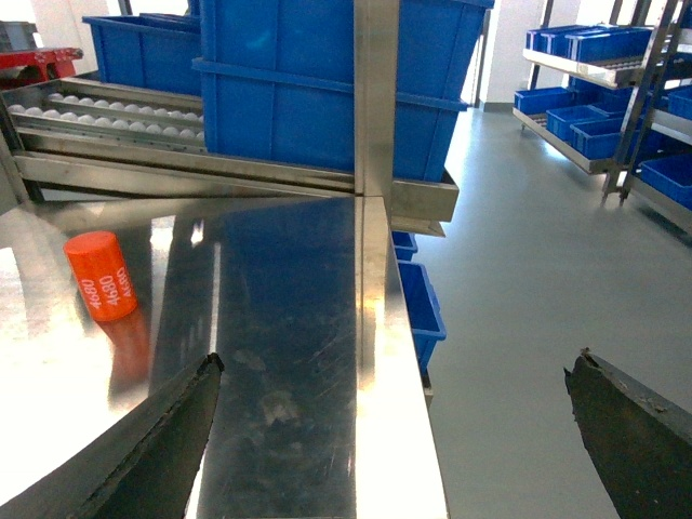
Is the capacitor located at column 101, row 277 less than 0.9 meters away from where the picture was taken? Write 1 for yes and 0 for no.
Answer:
1
Distance between the spot at pixel column 106, row 221 and the capacitor located at column 101, row 277 please
Report lengths in m. A rough figure will do. Tell me briefly.
Answer:
About 0.31 meters.
Could you estimate how far the spot at pixel column 425, row 148 is from the camera, in m? A rough figure will do. Tell me briefly.
Answer:
Looks like 0.80 meters.
How far away from the viewer does the spot at pixel column 66, row 496 sit, in m? A rough figure will do. Tell me briefly.
Answer:
Roughly 0.06 meters.
Which one is closer up, the spot at pixel column 284, row 200 or the spot at pixel column 267, row 351? Answer in a sentence.
Answer:
The closer one is the spot at pixel column 267, row 351.
Could you estimate how far the spot at pixel column 106, row 221 is from the camera, in m? A rough figure will do. Tell me briefly.
Answer:
0.68 meters.
how far the spot at pixel column 267, row 351 from the spot at pixel column 184, row 289
Report lengths in m. A rough figure will do. Answer in a sentence.
Answer:
It comes to 0.16 meters.
quick q: the spot at pixel column 184, row 289 farther from cam than the spot at pixel column 162, row 118? Write 1 for yes and 0 for no.
Answer:
0
